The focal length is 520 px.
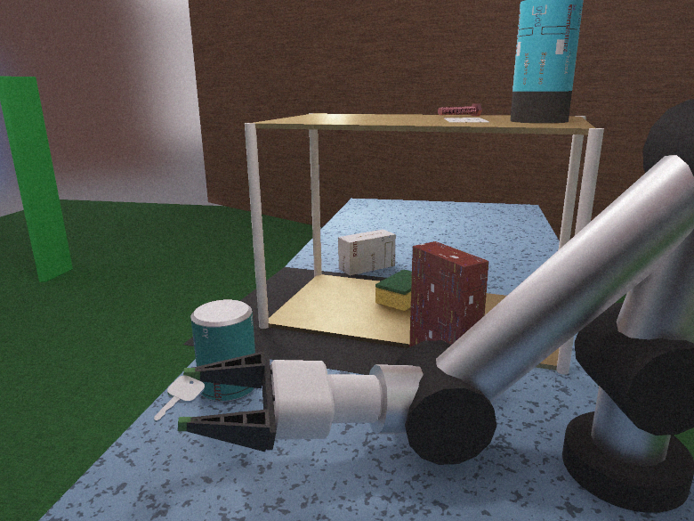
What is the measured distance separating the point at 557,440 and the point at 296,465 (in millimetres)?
286

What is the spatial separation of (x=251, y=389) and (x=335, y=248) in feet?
2.018

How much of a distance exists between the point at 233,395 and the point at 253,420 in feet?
0.643

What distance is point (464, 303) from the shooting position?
58.6 cm

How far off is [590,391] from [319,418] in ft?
1.272

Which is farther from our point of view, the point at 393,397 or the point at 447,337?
the point at 447,337

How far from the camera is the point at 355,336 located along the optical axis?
79.5 centimetres

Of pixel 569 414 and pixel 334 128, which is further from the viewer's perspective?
pixel 334 128

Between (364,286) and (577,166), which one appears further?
(364,286)

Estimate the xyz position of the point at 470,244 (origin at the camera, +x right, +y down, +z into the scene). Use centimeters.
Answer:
(29.9, -3.9, 125.8)

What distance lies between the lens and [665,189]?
1.370 ft

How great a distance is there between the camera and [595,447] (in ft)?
1.665

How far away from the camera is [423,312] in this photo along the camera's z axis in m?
0.649

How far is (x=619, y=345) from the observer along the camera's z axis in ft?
1.525

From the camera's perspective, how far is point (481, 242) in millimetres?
1271

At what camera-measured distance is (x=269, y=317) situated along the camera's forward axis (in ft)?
2.882

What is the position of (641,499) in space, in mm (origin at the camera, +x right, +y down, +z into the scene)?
(265, 214, 467)
